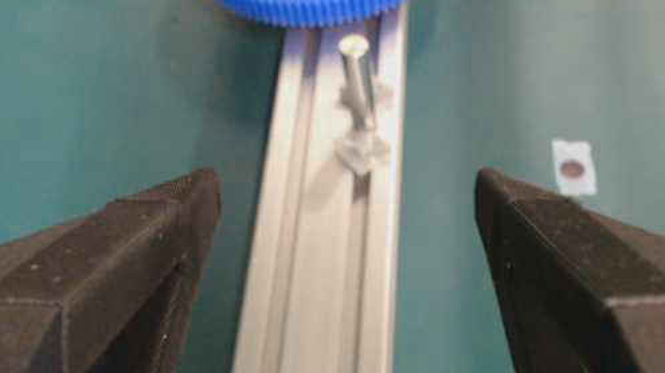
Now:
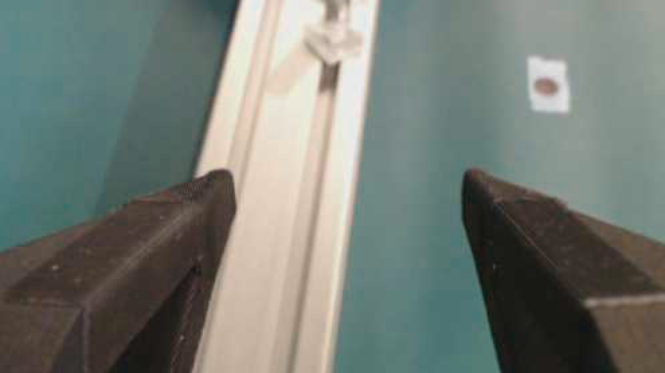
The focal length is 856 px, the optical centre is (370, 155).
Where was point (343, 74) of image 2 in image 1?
[374, 182]
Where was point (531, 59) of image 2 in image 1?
[555, 143]
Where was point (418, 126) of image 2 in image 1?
[451, 222]
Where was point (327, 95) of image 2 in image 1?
[360, 204]
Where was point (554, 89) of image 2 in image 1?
[580, 171]
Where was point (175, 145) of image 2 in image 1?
[223, 261]
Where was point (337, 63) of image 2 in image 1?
[368, 173]
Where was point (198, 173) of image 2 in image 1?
[246, 293]
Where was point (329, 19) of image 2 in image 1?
[357, 129]
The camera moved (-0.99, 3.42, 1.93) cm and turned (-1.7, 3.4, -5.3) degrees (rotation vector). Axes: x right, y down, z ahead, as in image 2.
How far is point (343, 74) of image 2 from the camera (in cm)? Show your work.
In image 1: (374, 182)
Lens distortion: small
Corrected for the turn = (374, 182) rotated by (1.7, -3.4, 5.3) degrees = (322, 155)
Parallax in y = 155 - 74 = 81 px
Pixels from centre = 155 - 155 = 0 px
Depth = (focal length * move down - pixels from centre * move ahead) / parallax = (856 * 3.42 - 0 * 1.93) / 81 = (2927.52 - 0) / 81 = 2927.52 / 81 = 36.1 cm
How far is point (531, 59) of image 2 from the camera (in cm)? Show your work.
In image 1: (555, 143)
Lens distortion: small
Corrected for the turn = (555, 143) rotated by (1.7, -3.4, 5.3) degrees = (504, 133)
Parallax in y = 133 - 59 = 74 px
Pixels from centre = 133 - 155 = -22 px
Depth = (focal length * move down - pixels from centre * move ahead) / parallax = (856 * 3.42 - (-22) * 1.93) / 74 = (2927.52 - (-42.46)) / 74 = 2969.98 / 74 = 40.1 cm
